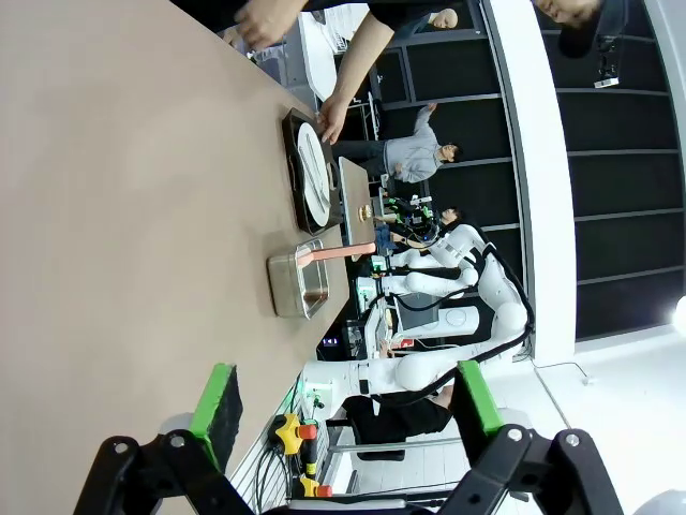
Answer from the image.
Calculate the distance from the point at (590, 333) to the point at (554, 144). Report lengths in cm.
Approx. 208 centimetres

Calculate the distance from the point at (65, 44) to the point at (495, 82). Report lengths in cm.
Approx. 415 centimetres

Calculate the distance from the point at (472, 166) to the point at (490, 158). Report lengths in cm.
Approx. 22 centimetres

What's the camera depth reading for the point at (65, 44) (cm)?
Approx. 22 centimetres

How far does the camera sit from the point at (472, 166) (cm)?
Approx. 376 centimetres

